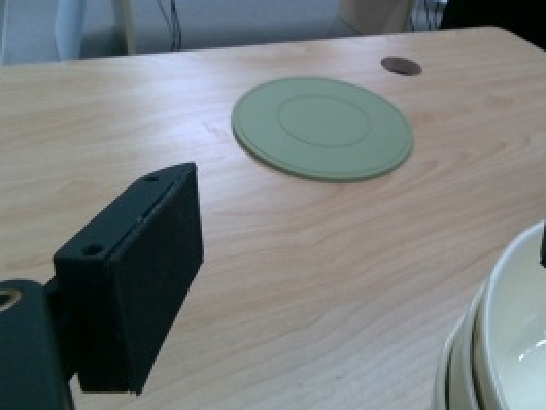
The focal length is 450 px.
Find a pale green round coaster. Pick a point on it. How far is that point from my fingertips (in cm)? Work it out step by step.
Where the fingertips would meet: at (372, 192), depth ≈ 11.4 cm
Pale green round coaster: at (320, 126), depth ≈ 39.2 cm
Ahead = object depth − fingertip depth = 39.2 − 11.4 = 27.8 cm
Right of the fingertips ≈ -2.2 cm
Down from the fingertips ≈ -3.9 cm
Distance = √(ahead² + right² + down²) = √(27.8² + (-2.2)² + (-3.9)²) = 28.2 cm
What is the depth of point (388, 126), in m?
0.408
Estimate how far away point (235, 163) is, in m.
0.343
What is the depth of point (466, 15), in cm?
154.8
